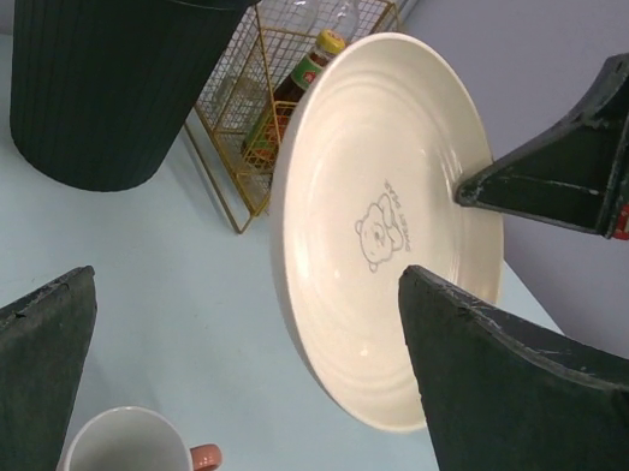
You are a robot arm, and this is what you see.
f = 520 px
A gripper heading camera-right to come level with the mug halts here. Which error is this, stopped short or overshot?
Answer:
overshot
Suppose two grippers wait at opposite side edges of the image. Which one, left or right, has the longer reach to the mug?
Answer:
right
